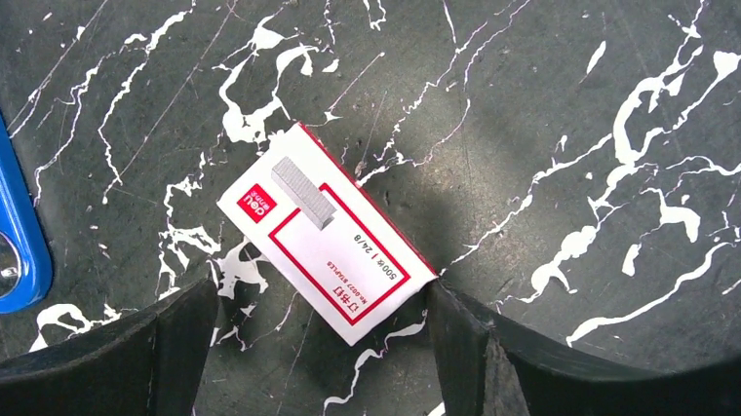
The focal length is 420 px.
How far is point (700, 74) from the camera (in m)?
0.134
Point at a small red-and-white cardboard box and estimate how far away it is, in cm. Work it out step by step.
Position in the image: (296, 205)
Opposite edges: (257, 161), (391, 312)
Size in the image = sqrt((391 - 257)**2 + (312 - 161)**2) = 202 px
Actual size ~ 6.9 cm
Depth = focal length * actual size / size in the image = 420 * 6.9 / 202 = 14.3 cm
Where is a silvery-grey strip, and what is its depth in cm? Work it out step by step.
Position in the image: (291, 179)
Opposite edges: (276, 164), (330, 221)
Size in the image = sqrt((330 - 276)**2 + (221 - 164)**2) = 79 px
Actual size ~ 2.6 cm
Depth = focal length * actual size / size in the image = 420 * 2.6 / 79 = 13.8 cm
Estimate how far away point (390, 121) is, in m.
0.144
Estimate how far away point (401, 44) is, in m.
0.139
